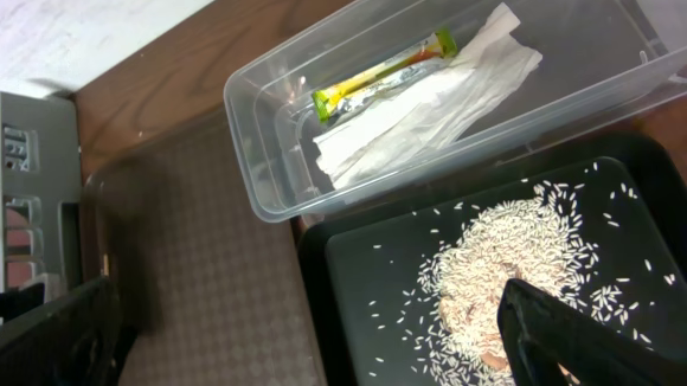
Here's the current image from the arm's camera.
Could you work out how far sideways the hand must move to line up with the black tray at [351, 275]?
Answer: right 41 mm
would 500 mm of forward travel leave the gripper short of the black tray
Answer: no
